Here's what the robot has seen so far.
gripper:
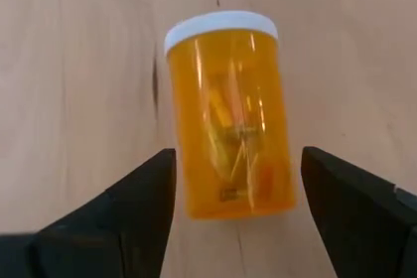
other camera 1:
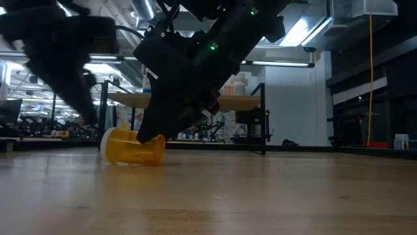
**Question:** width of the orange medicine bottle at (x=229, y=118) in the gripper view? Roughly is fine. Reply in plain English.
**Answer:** Just about 3 cm.

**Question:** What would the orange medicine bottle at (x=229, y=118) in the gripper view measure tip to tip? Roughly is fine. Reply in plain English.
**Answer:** It's about 6 cm long.

